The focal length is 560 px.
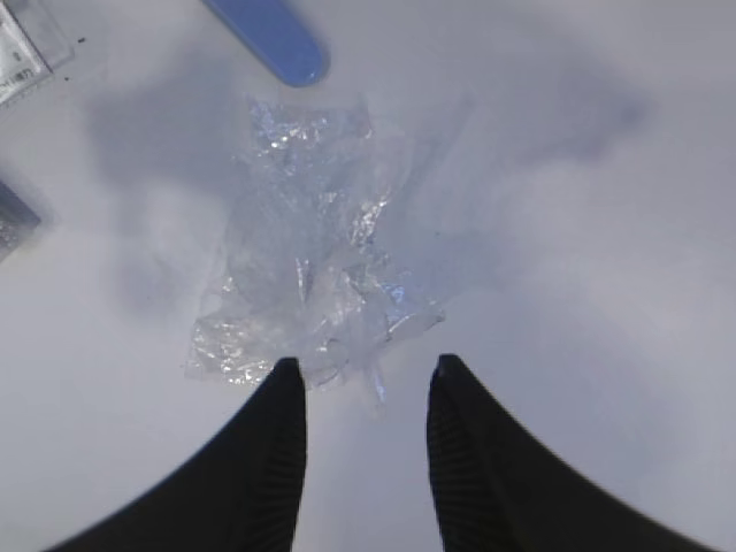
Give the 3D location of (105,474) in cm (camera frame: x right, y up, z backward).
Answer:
(-9.4, -7.8, -20.2)

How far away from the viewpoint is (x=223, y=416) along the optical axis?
7.87 inches

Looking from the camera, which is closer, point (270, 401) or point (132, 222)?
point (270, 401)

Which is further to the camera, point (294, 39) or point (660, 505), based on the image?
point (660, 505)

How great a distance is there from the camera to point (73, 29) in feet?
0.527

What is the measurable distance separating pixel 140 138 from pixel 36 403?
0.321 ft

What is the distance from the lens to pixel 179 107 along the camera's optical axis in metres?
0.169

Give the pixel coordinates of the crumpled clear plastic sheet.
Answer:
(317,270)

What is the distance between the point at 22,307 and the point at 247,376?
7.5cm

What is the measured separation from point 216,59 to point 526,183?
0.339ft

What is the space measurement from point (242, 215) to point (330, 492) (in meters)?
0.110

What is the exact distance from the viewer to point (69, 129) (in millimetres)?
168

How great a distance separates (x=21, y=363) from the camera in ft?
0.616

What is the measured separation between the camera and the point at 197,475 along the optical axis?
0.075 m

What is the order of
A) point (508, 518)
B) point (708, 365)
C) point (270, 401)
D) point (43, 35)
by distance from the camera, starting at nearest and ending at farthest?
point (508, 518)
point (270, 401)
point (43, 35)
point (708, 365)

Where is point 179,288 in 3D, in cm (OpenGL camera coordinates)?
(-6.2, -1.1, -18.5)

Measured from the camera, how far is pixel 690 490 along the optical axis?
0.747 feet

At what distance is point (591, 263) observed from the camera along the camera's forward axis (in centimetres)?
19.5
